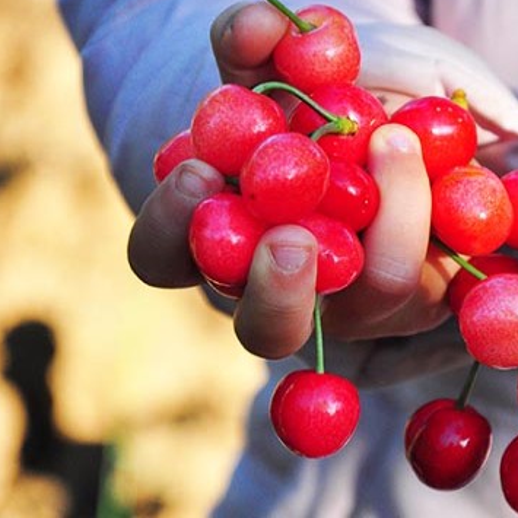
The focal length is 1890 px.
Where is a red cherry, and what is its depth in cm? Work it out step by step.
Location: (223, 241)
Endpoints: (222, 191), (228, 295)
Apparent size = sqrt((228 - 222)^2 + (295 - 191)^2) = 104 px
Physical size: about 2.1 cm
Distance = focal length * physical size / apparent size = 1890 * 2.1 / 104 = 38.2 cm
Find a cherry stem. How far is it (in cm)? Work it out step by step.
Location: (311, 102)
Endpoints: (263, 82), (355, 132)
Apparent size = sqrt((355 - 263)^2 + (132 - 82)^2) = 105 px
Physical size: about 2.2 cm
Distance = focal length * physical size / apparent size = 1890 * 2.2 / 105 = 39.6 cm
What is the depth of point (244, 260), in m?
0.379
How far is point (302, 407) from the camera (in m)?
0.384
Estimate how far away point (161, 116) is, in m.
0.510
